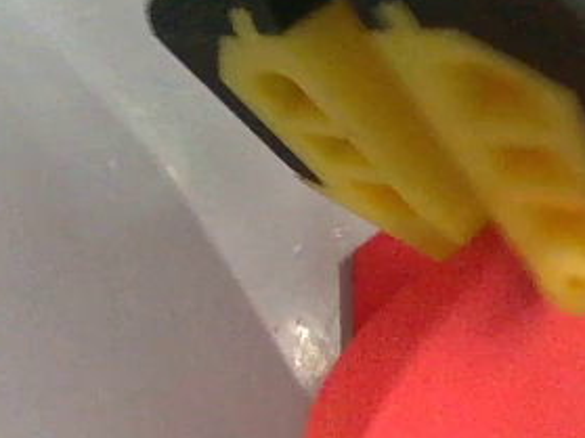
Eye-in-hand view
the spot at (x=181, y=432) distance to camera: 14.8 centimetres.
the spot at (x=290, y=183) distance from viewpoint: 18.4 centimetres.
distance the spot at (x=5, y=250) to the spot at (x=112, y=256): 2.0 centimetres.
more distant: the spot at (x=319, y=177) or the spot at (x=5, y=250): The spot at (x=5, y=250).
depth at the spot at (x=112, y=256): 16.0 centimetres.
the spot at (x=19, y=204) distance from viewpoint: 15.8 centimetres.
